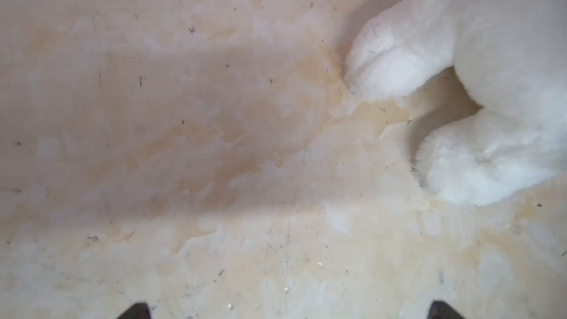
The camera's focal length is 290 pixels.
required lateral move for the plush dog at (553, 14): Right
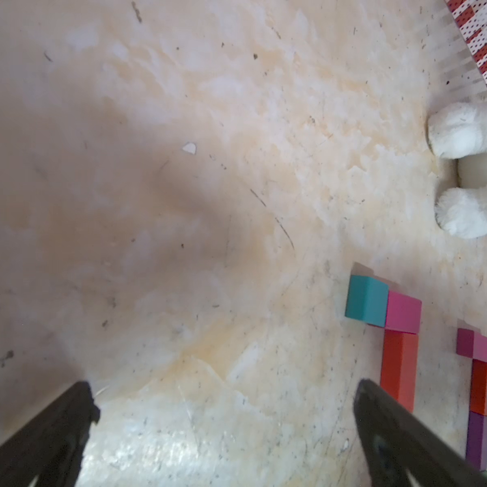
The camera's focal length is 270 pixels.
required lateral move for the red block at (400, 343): Right
